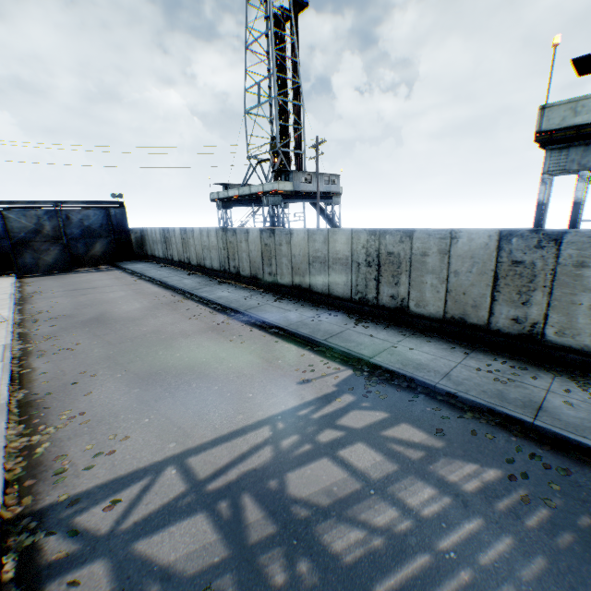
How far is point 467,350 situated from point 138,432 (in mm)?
8748

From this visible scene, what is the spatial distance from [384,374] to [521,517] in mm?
3962

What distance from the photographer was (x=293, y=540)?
3959mm

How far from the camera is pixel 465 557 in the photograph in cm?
369

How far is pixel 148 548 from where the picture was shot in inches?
155

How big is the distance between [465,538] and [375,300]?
8046 mm

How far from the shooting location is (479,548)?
149 inches

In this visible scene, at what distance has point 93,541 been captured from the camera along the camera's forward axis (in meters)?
4.05

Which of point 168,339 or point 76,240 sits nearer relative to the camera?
point 168,339

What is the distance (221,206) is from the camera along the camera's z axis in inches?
1384

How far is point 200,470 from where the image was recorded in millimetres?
5125

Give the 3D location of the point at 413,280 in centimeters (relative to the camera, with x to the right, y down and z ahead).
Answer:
(399, -52, 1002)

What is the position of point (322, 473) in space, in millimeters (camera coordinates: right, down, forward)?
(458, 2989, 4969)

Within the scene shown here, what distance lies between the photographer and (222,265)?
19.8m

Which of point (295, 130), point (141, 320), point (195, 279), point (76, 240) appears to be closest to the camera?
point (141, 320)

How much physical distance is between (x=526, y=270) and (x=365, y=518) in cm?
719

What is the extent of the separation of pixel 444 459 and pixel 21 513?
22.3 ft

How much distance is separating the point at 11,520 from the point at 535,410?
925 cm

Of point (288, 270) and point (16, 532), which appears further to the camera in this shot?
point (288, 270)

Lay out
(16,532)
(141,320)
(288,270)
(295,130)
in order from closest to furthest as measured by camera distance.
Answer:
(16,532)
(141,320)
(288,270)
(295,130)

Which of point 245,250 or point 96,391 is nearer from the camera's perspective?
point 96,391

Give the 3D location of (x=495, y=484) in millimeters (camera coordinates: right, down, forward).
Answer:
(3142, 2968, 4645)

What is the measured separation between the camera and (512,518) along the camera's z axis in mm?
4125
